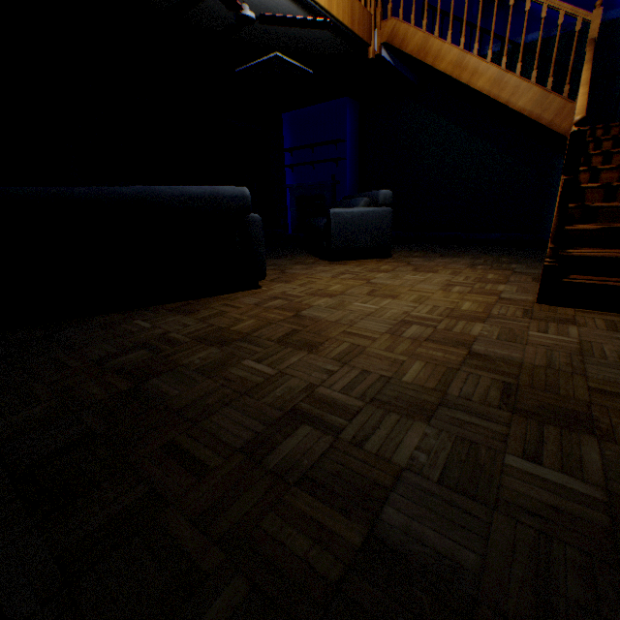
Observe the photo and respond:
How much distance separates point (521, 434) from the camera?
111 centimetres

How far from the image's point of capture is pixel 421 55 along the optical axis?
481cm

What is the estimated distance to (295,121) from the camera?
819 centimetres

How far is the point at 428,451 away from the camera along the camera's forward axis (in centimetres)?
105

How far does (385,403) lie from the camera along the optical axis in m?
1.31

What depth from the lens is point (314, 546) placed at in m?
0.77

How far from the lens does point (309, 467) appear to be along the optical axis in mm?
1004

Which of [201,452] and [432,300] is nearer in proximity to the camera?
[201,452]

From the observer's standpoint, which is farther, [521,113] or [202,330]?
[521,113]

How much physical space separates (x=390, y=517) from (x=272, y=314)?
1.79m

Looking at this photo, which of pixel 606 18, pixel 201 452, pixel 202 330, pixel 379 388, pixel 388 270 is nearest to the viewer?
pixel 201 452

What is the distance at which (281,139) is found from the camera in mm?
9305

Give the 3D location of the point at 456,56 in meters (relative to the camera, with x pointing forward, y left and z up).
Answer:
(4.56, -2.16, 3.73)

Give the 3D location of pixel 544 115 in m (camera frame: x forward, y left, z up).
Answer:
(4.17, -3.16, 2.61)

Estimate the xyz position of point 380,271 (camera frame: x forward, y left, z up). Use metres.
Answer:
(3.89, -0.88, 0.48)

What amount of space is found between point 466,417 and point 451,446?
194 mm

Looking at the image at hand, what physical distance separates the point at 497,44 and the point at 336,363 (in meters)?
7.60

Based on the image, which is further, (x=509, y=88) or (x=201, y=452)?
(x=509, y=88)

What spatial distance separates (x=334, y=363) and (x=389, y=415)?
1.57ft

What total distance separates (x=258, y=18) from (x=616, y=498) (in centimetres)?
473

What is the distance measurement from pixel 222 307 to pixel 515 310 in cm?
235

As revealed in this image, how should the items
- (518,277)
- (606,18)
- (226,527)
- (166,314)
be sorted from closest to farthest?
1. (226,527)
2. (166,314)
3. (518,277)
4. (606,18)

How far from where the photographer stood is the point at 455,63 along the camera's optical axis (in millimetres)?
4586
